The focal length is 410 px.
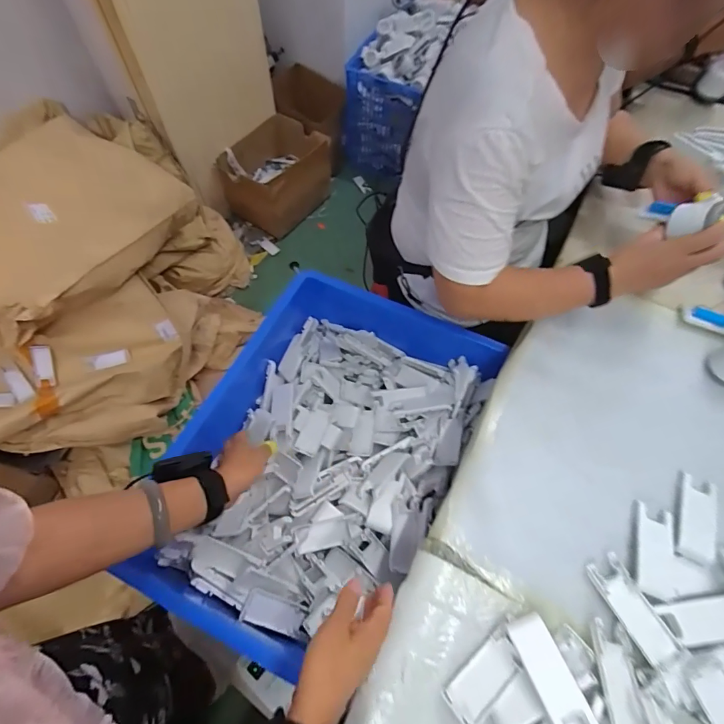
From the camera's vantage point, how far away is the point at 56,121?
1.14 metres

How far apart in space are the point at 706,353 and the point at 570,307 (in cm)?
21.5

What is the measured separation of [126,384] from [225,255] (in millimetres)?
600

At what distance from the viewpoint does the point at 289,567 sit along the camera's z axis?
1.930 ft

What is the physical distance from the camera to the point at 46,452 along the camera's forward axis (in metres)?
1.09

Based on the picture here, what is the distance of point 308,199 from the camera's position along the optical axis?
158.1 cm

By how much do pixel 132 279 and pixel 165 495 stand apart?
0.80 m

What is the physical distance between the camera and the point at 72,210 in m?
1.26

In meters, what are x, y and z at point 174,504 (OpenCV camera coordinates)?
(-0.207, 0.157, 0.454)

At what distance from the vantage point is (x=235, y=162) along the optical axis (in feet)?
4.87

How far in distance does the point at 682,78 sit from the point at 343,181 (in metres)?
1.21

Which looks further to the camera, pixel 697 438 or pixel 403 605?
pixel 697 438

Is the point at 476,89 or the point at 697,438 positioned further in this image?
the point at 697,438

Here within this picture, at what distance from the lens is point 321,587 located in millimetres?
581

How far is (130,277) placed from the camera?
3.448 feet

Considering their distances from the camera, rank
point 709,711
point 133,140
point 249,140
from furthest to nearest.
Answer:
point 249,140, point 133,140, point 709,711

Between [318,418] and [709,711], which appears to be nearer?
[709,711]

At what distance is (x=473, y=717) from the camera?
1.275ft

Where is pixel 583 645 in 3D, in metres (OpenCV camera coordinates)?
(0.229, 0.293, 0.424)

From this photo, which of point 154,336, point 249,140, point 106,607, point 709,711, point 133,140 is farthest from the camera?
point 249,140

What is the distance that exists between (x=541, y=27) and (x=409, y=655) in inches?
27.79

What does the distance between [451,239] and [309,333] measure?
35.6cm

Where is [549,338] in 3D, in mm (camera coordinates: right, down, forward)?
(269, -34, 590)
